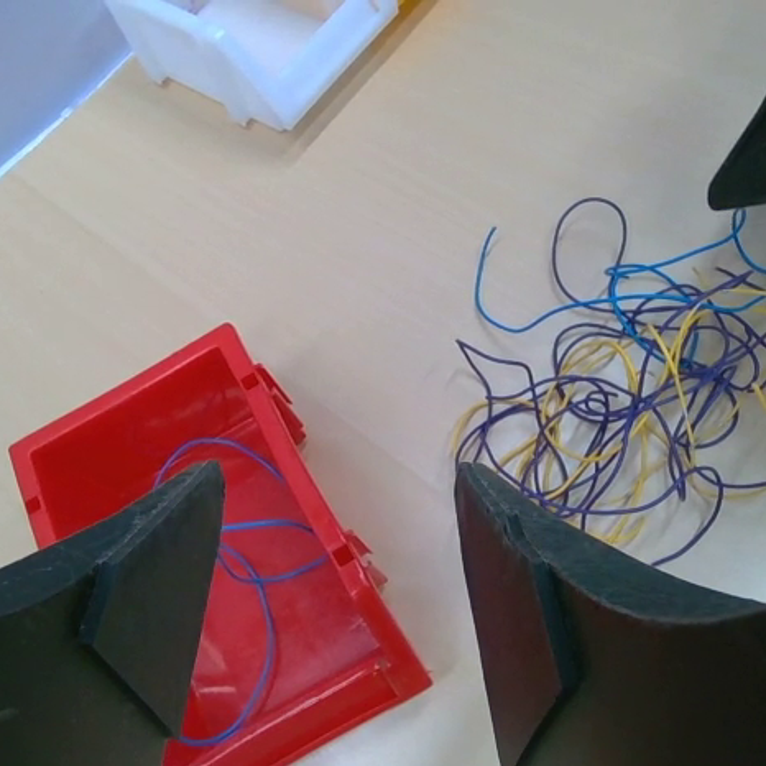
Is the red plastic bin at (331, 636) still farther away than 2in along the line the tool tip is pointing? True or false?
false

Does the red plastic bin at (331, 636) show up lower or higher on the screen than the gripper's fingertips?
lower

